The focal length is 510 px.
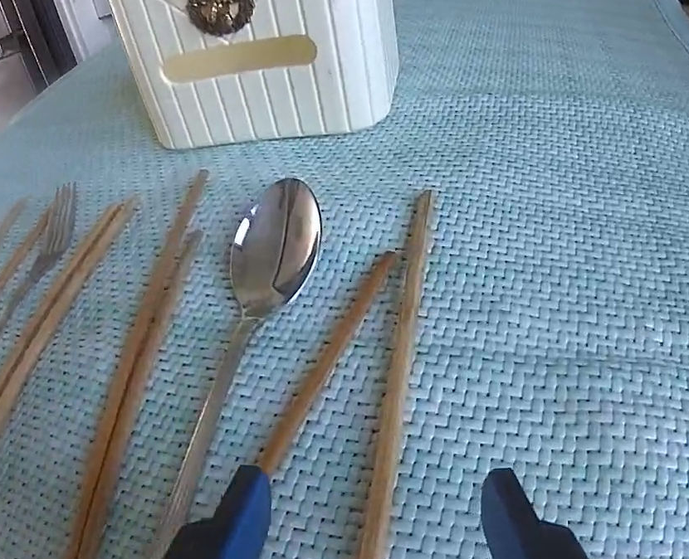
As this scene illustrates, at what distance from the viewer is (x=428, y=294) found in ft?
0.657

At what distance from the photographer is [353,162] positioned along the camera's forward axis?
0.908ft

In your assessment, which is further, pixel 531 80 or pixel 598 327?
pixel 531 80

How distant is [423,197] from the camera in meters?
0.238

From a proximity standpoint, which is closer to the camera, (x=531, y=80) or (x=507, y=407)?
(x=507, y=407)

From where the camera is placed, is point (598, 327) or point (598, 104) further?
point (598, 104)

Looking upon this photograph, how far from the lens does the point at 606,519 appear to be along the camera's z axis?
0.125m

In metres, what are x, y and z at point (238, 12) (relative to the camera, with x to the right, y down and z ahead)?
(-0.057, -0.144, 0.243)

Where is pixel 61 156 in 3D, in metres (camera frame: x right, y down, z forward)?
(-0.234, -0.108, 0.369)

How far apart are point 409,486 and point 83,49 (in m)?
0.948

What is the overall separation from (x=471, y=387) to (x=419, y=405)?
19 mm

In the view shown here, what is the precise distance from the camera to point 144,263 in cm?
24.1

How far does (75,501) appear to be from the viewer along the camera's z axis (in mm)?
155

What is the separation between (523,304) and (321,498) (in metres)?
0.104

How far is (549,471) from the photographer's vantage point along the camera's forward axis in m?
0.140

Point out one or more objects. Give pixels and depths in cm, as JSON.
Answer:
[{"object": "holder", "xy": [258, 42], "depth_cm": 25.8}, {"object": "mat", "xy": [631, 308], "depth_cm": 17.8}, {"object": "outermost chopstick", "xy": [389, 431], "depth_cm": 15.6}]

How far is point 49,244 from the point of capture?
27.7 centimetres

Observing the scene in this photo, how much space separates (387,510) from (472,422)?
0.134ft
